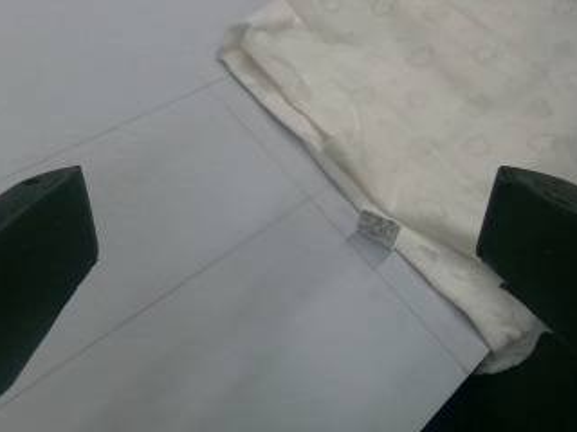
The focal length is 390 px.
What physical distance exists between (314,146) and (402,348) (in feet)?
0.364

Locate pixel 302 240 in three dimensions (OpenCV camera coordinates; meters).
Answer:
(0.006, 0.012, 0.192)

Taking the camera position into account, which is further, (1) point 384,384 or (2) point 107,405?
(1) point 384,384

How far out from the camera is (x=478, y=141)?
0.778 feet

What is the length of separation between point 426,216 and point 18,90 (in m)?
0.228

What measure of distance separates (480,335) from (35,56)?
27.8 cm

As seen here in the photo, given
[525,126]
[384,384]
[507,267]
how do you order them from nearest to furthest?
[507,267] → [384,384] → [525,126]

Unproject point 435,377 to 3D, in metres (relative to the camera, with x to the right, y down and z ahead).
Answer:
(0.063, 0.070, 0.173)

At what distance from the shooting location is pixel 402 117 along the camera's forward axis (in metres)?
0.238

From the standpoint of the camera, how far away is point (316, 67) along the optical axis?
24.5 cm

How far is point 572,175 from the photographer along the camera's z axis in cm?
24.0

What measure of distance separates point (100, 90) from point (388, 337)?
7.77 inches

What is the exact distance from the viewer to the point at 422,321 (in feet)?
0.604

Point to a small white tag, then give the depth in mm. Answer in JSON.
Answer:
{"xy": [377, 227], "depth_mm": 189}

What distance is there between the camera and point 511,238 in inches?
3.19

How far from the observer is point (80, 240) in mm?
80

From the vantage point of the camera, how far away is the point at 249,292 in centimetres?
17.4

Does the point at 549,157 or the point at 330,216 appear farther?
the point at 549,157
